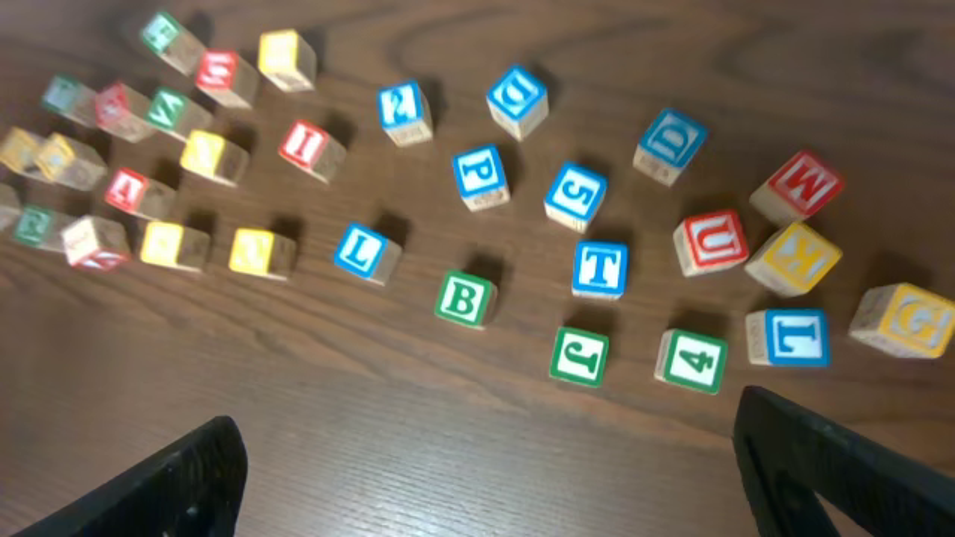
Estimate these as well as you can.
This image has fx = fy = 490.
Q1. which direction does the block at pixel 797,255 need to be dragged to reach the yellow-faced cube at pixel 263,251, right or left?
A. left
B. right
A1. A.

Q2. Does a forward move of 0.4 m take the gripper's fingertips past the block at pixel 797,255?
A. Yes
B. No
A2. A.

